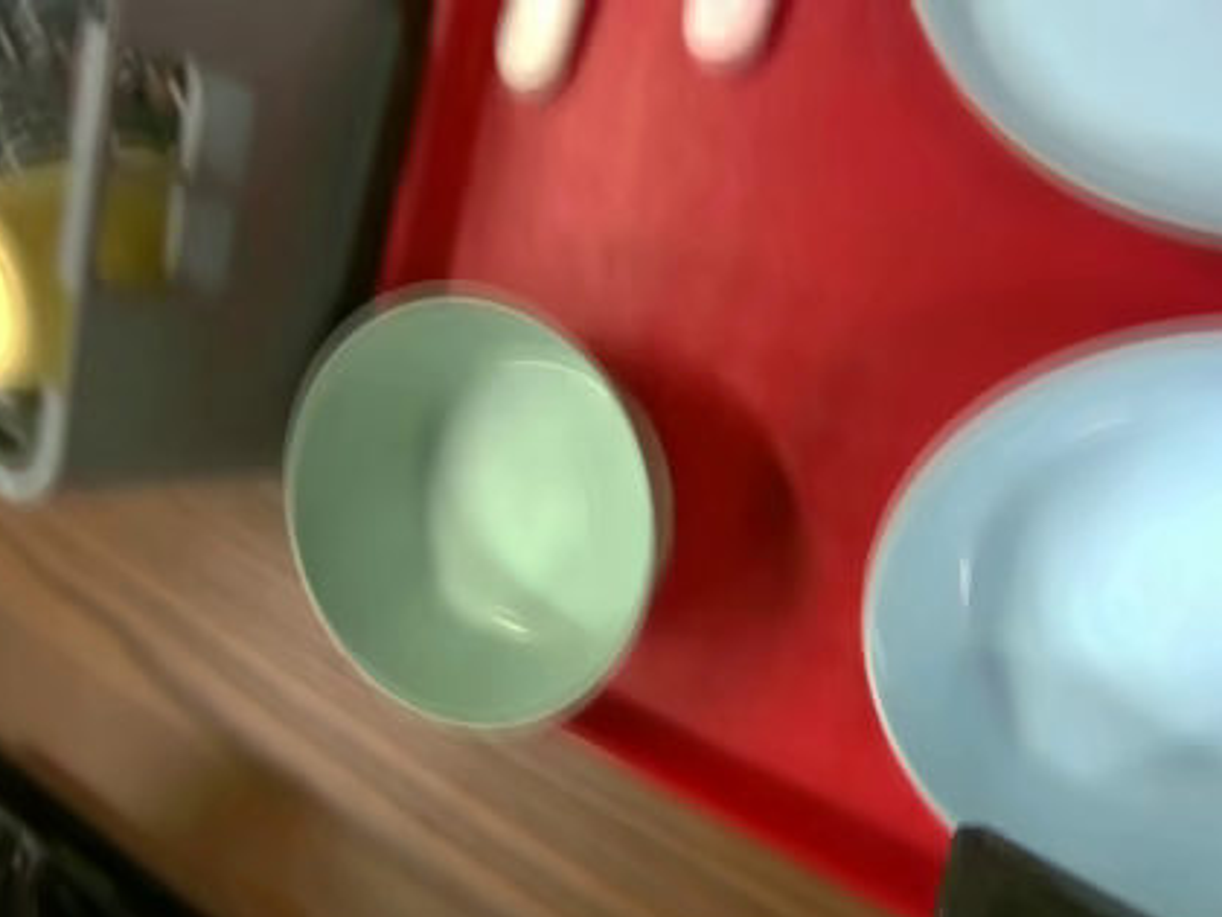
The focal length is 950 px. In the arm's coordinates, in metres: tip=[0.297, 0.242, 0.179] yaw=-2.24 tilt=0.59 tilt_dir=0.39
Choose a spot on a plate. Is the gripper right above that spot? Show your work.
Plate: pixel (1147, 566)
Going straight down, the gripper lands at: (832, 563)
Error right in the image ≈ 0.069 m
Error up in the image ≈ 0.008 m
Image right, in the arm's axes = (cos(yaw), sin(yaw)) = (cos(-2.24), sin(-2.24)) = (-0.620, -0.784)
Image up, in the arm's axes = (-sin(yaw), cos(yaw)) = (0.784, -0.620)
Move = error right × image right + error up × image up = 0.069 × (-0.620, -0.784) + 0.008 × (0.784, -0.620) = (-0.037, -0.059) m
Goal = tip + move = (0.297, 0.242) + (-0.037, -0.059) = (0.260, 0.183) m
Length of the move = √((-0.037)² + (-0.059)²) = 0.070 m
Lined up (within 0.02 m)? 0.070 ≥ 0.02, so no
